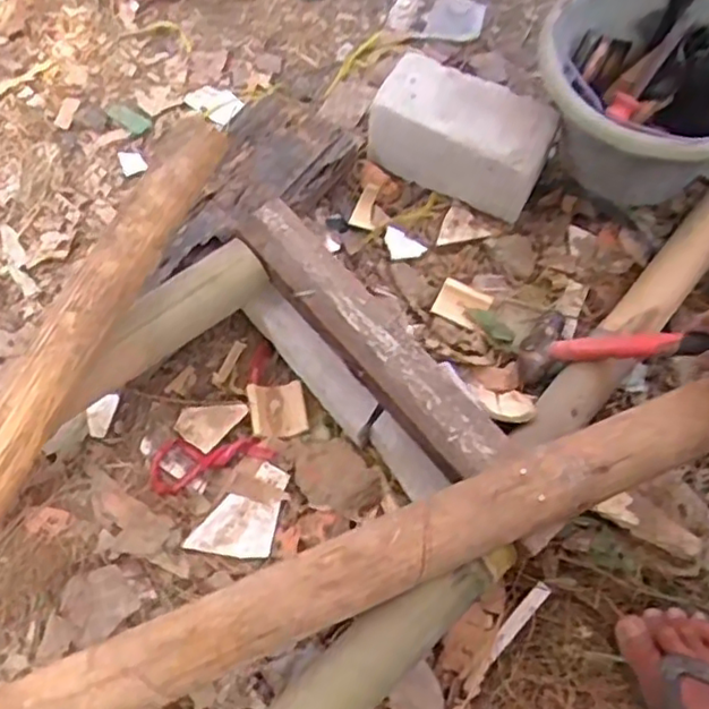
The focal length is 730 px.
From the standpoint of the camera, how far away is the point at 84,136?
36.38 inches

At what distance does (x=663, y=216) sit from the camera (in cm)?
87.4

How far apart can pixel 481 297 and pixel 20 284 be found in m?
0.53

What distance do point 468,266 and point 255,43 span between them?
43.5 centimetres

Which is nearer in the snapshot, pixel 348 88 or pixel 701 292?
pixel 701 292

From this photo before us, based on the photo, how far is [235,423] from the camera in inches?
29.65

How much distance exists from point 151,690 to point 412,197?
62.0 cm

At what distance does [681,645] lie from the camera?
2.099ft

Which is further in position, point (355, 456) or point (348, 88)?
point (348, 88)

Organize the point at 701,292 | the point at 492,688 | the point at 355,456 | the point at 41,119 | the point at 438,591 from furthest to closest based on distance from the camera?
the point at 41,119
the point at 701,292
the point at 355,456
the point at 492,688
the point at 438,591

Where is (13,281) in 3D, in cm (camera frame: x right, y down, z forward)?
(-38.8, -8.3, 83.0)

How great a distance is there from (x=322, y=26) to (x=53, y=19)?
1.214 ft

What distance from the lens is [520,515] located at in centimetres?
58.8

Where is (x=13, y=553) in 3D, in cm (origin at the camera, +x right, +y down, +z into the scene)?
(-32.8, 19.1, 70.1)

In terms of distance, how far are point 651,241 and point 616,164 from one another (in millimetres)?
104

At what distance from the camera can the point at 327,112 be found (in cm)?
96.1

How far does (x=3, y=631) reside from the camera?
67.4 centimetres

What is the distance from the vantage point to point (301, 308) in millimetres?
698

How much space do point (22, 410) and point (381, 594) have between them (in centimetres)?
32.1

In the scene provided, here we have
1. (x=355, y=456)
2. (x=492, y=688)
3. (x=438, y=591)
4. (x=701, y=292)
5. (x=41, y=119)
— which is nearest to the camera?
(x=438, y=591)

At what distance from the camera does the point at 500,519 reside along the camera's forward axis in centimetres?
58.5

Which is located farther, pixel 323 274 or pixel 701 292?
pixel 701 292

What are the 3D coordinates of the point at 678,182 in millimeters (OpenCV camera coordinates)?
(383, -202, 862)
